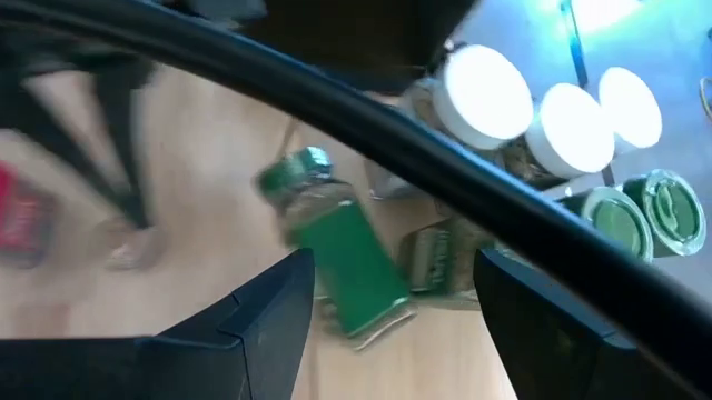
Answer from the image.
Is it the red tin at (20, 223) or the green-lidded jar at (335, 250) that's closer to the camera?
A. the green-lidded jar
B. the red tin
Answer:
A.
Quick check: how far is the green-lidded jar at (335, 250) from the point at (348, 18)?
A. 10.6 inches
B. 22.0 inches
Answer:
A.
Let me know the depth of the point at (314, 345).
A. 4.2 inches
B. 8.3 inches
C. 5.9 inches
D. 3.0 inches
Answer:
B.
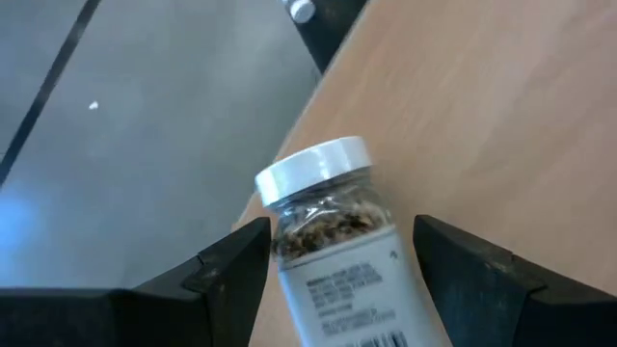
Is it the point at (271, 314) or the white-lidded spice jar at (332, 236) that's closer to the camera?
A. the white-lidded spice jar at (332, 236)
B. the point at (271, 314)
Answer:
A.
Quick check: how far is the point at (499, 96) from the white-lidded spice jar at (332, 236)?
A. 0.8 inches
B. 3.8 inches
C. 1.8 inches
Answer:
B.
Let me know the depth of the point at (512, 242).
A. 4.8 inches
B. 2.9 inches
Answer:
A.
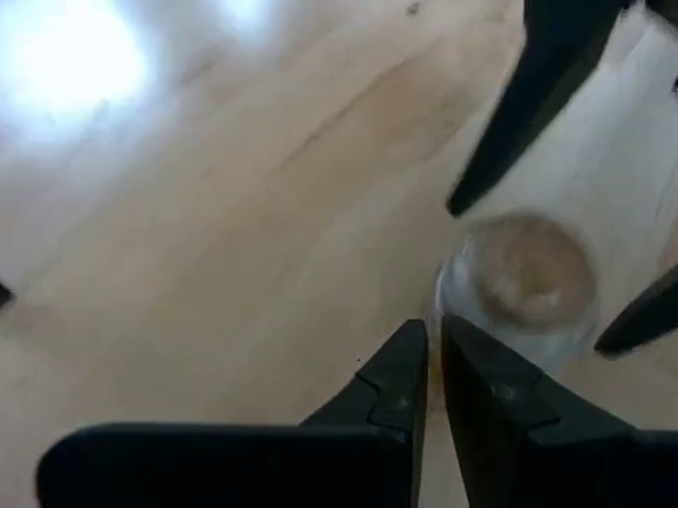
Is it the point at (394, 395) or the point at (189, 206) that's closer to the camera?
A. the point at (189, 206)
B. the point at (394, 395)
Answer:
B.
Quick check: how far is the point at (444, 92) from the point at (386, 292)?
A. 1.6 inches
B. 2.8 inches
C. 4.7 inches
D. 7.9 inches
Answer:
C.
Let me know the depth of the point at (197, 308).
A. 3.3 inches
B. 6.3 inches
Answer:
B.
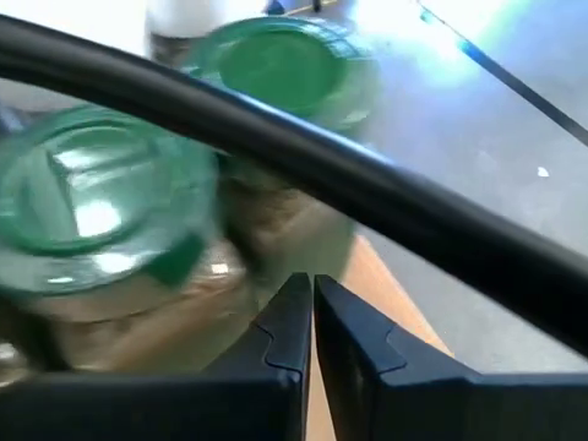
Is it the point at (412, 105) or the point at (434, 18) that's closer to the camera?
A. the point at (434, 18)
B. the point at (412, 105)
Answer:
B.
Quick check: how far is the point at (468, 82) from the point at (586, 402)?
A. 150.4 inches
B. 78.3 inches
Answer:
B.
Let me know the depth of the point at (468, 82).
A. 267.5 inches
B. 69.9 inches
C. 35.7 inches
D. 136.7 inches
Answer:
B.
